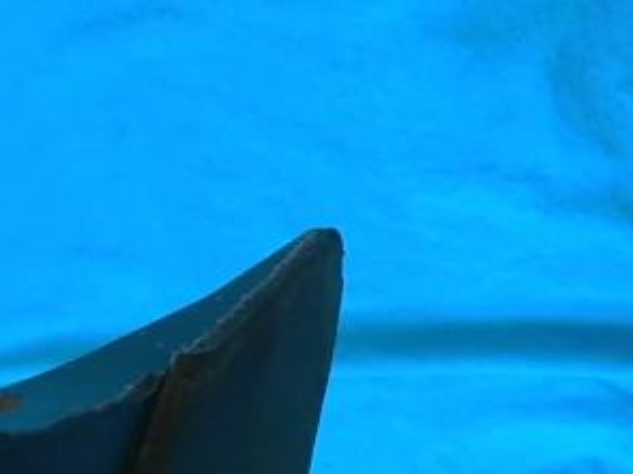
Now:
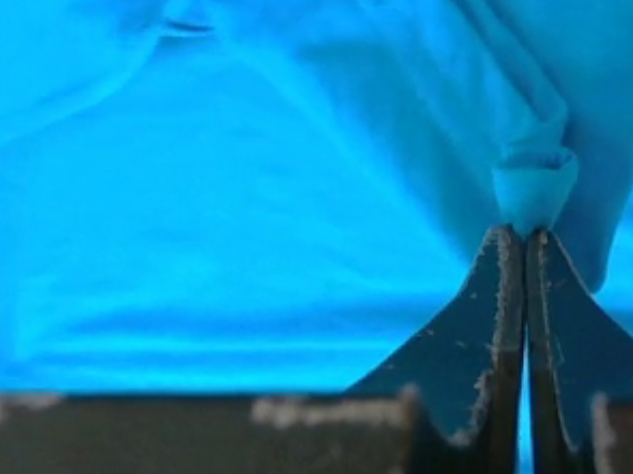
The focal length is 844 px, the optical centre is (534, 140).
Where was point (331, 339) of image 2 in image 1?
hidden
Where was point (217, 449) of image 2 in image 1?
on the gripper
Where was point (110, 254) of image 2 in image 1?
[29, 252]
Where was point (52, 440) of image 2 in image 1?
on the gripper
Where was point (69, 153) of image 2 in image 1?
out of view
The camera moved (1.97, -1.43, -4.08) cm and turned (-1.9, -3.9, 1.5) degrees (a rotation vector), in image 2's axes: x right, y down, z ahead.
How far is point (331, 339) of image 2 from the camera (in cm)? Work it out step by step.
Match in image 1: hidden, so can't triangulate
Depth by eye ≈ 35.8 cm
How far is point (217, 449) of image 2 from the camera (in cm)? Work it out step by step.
Match in image 1: it moves with the camera, so can't triangulate
Depth by eye ≈ 3.3 cm
